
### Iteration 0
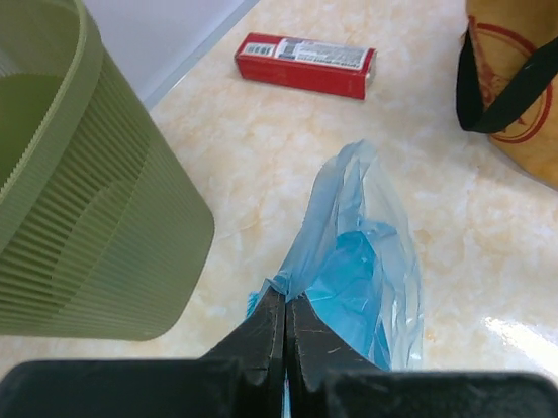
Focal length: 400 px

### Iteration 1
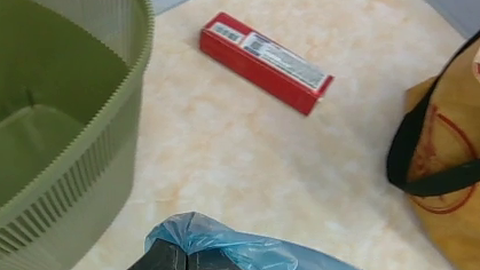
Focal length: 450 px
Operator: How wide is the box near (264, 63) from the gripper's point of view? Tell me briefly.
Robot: Around 0.063 meters across.
